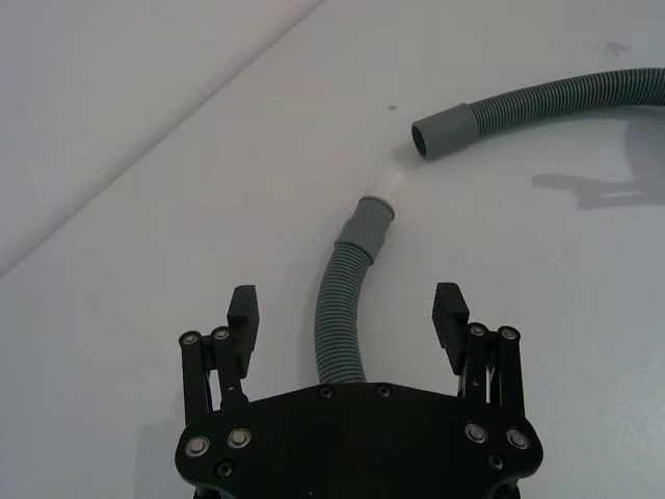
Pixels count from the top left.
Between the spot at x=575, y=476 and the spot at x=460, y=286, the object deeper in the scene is the spot at x=460, y=286.
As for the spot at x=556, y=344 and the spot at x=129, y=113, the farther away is the spot at x=129, y=113.
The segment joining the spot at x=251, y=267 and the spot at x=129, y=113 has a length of 15.1 cm.
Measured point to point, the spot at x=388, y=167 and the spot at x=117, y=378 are 20.3 cm apart.
